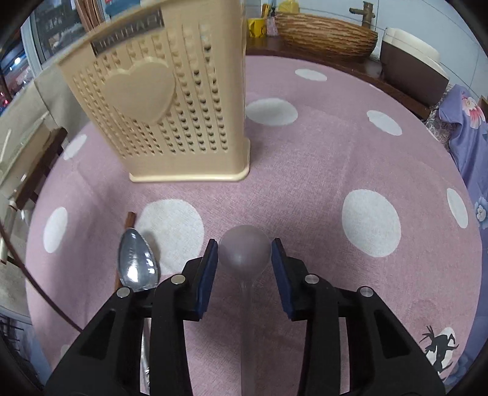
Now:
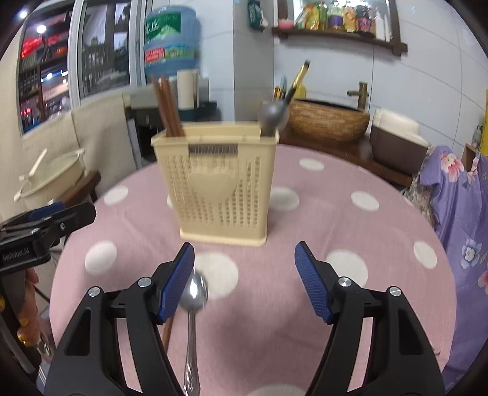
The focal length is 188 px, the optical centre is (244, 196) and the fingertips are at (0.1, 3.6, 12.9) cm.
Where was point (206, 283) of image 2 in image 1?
[157, 251]
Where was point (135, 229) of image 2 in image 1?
[85, 183]
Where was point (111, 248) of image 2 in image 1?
[63, 214]
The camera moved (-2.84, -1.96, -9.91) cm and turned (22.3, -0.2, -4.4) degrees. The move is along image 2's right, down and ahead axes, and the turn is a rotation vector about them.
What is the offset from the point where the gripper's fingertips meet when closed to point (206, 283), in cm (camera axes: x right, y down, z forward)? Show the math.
Match in image 1: (157, 251)
Lens distortion: significant, but it mostly cancels in the depth
Without the rotation = (157, 251) rotated by (-22.3, 0.2, 4.4) degrees = (131, 336)
Disparity in x = 131 − 206 = -75 px
Pixels from centre = 131 − 244 = -113 px
Depth = (focal length × move right − pixels from centre × move ahead) ÷ disparity = (188 × (-2.84) − (-113) × (-9.91)) ÷ (-75) = (-533.92 − 1119.83) ÷ (-75) = -1653.75 ÷ (-75) = 22.1 cm
Right of the camera ≈ -4.9 cm
Down from the camera ≈ 11.3 cm
Offset = (right, down, depth) − fingertips = (-4.9, 11.3, 22.1) − (0.1, 3.6, 12.9) = (-5.0, 7.7, 9.2) cm
Between the fingers? no
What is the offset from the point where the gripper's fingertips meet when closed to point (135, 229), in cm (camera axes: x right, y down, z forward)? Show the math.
Match in image 1: (85, 183)
Lens distortion: too large to triangulate
Estimated depth ≈ 28.6 cm
Right of the camera ≈ -19.0 cm
Down from the camera ≈ 5.7 cm
Offset = (right, down, depth) − fingertips = (-19.0, 5.7, 28.6) − (0.1, 3.6, 12.9) = (-19.1, 2.1, 15.7) cm
Between the fingers? no
